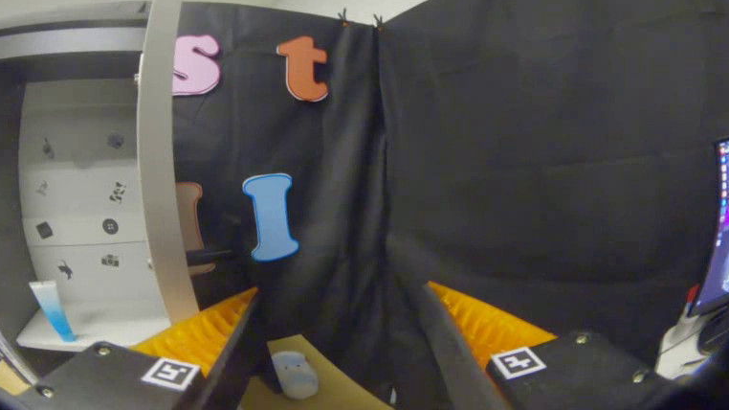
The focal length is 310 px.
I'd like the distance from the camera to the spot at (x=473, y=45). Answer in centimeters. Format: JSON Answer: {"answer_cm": 85.5}
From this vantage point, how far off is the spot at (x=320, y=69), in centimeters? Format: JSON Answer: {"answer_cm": 112.3}
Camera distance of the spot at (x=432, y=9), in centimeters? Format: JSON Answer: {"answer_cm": 94.3}
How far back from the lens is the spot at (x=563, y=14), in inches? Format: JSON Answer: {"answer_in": 23.3}
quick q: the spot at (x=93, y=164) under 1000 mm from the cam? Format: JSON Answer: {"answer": true}
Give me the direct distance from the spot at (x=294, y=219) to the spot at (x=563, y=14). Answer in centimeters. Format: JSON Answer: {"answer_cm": 118.1}
